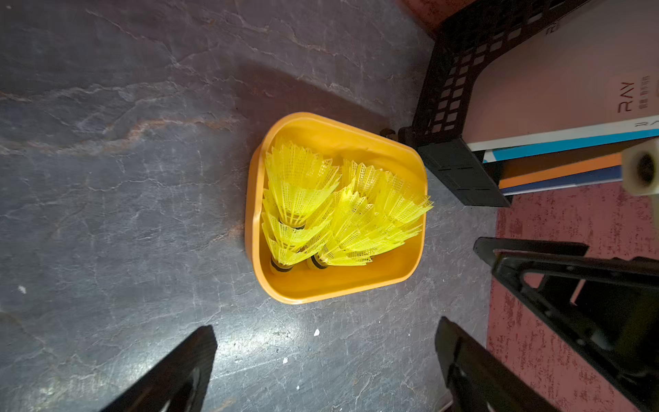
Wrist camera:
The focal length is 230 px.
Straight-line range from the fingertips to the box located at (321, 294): 135 mm.
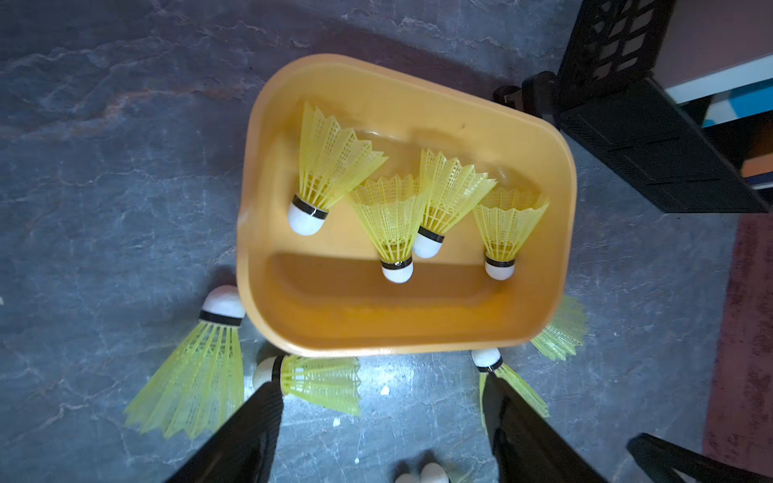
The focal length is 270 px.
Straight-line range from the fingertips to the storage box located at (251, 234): 103 mm.
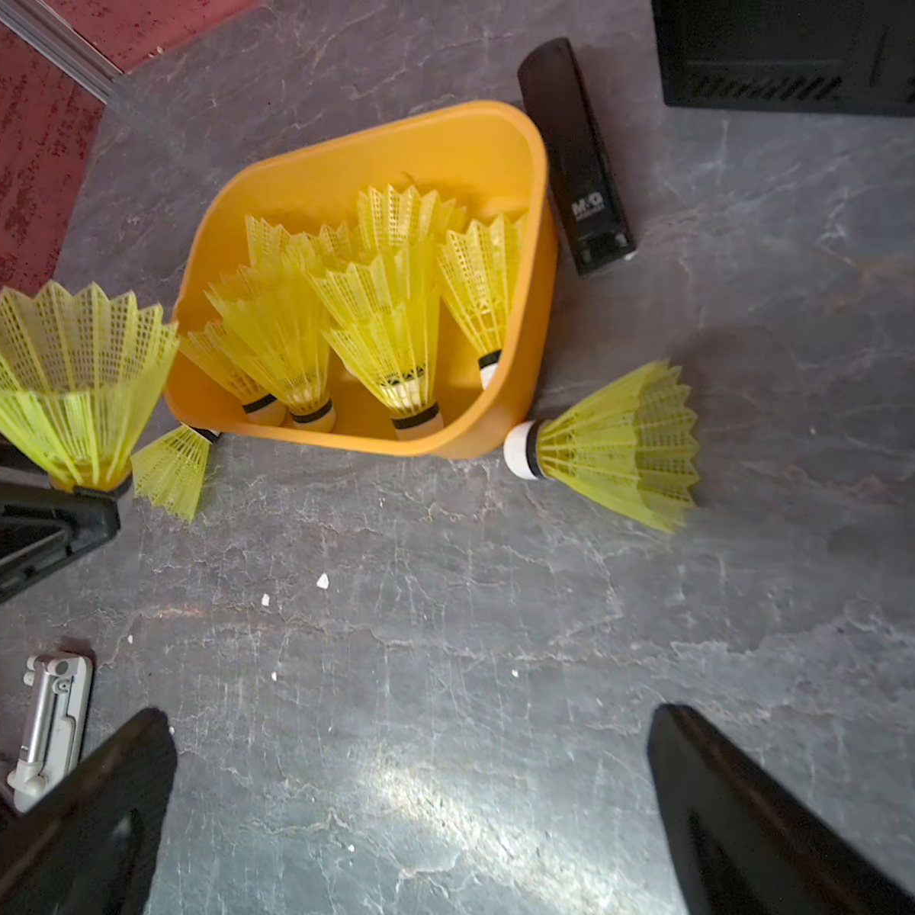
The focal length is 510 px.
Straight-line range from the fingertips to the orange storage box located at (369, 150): 282 mm.
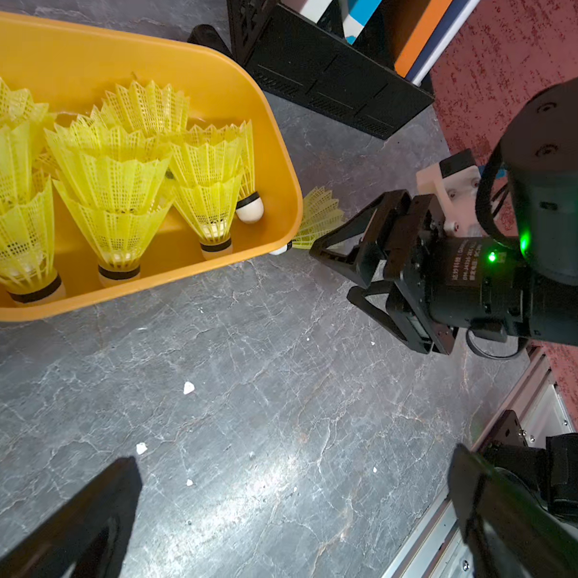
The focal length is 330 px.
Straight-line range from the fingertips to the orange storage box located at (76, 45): 270 mm.
